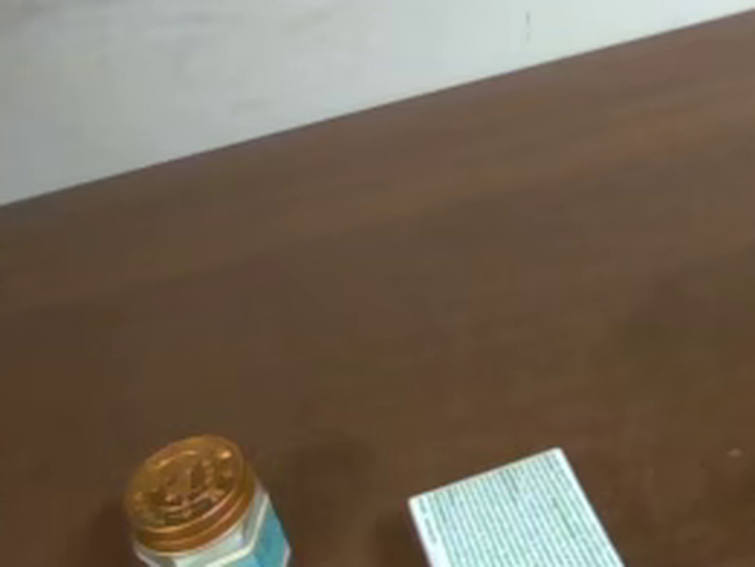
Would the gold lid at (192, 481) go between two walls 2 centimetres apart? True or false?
False.

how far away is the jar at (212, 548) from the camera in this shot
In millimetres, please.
That's 277 millimetres.

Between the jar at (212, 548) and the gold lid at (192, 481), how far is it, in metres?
Just about 0.021 metres.

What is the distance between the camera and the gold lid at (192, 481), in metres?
Estimated at 0.288 metres.

